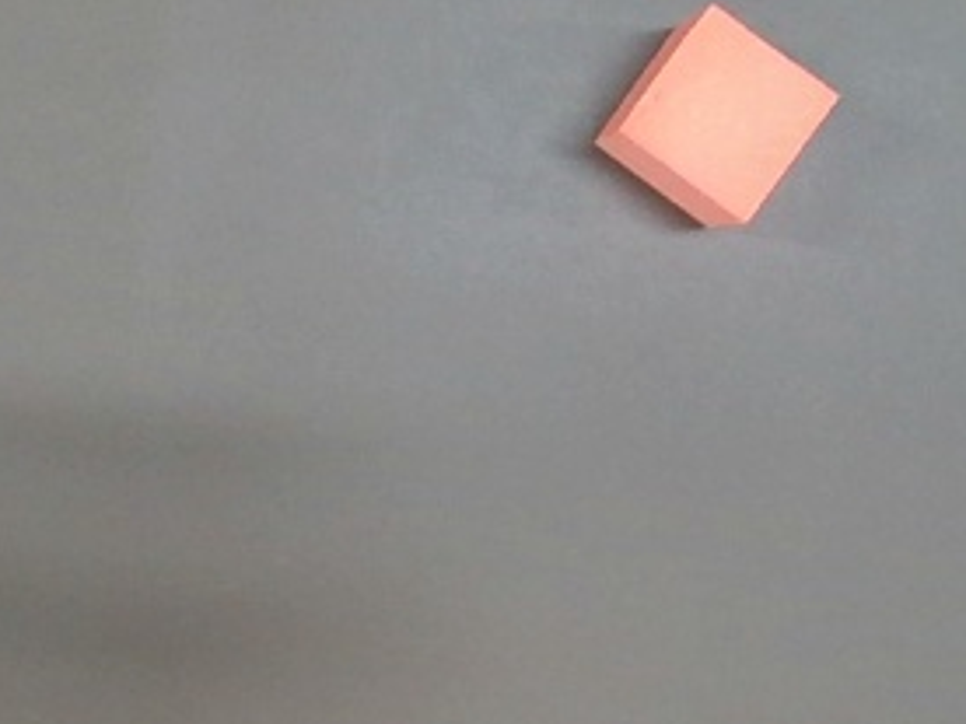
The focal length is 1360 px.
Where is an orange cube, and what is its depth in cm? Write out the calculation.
Location: (722, 110)
Endpoints: (648, 70), (784, 169)
Apparent size = sqrt((784 - 648)^2 + (169 - 70)^2) = 168 px
Actual size ≈ 6.4 cm
Distance from the camera = focal length * actual size / apparent size = 1360 * 6.4 / 168 = 51.8 cm
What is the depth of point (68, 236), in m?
0.58
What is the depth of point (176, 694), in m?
0.61
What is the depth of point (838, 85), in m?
0.57
